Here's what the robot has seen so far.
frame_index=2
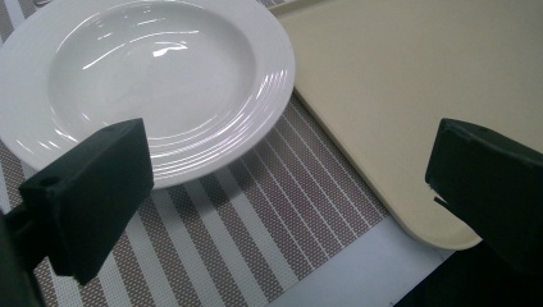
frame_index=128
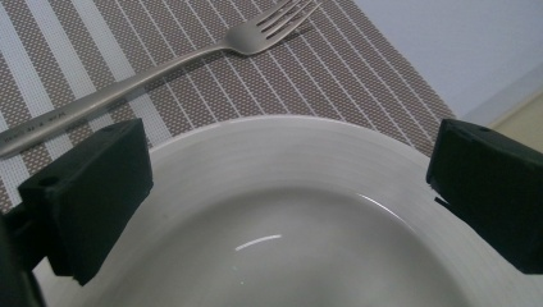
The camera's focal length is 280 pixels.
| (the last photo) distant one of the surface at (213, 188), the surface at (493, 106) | The surface at (493, 106) |
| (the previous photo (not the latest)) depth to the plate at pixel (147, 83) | 23 cm |
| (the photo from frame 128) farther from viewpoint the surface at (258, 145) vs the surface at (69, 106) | The surface at (69, 106) |
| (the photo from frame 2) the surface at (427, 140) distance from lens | 23 cm |
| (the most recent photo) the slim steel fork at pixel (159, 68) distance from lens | 16 cm |
